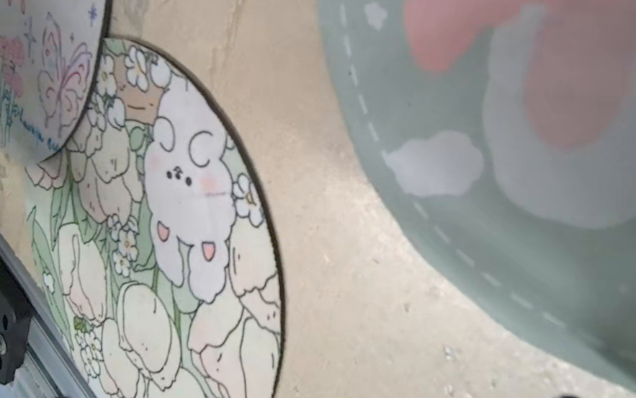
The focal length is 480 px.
Guess how far the surface at (501, 208) is from the lens.
Answer: 12.3 cm.
Give me the range from the camera to the surface at (549, 313).
Answer: 12.2 cm.
Please report the distance between the lens and the surface at (166, 272).
Answer: 21.1 cm.
Find how much deeper the surface at (533, 288) is than the surface at (598, 0) in this image.
Answer: 2.2 cm.
What is the direct line distance between the surface at (501, 208) and the surface at (436, 58)?
Answer: 3.9 cm.
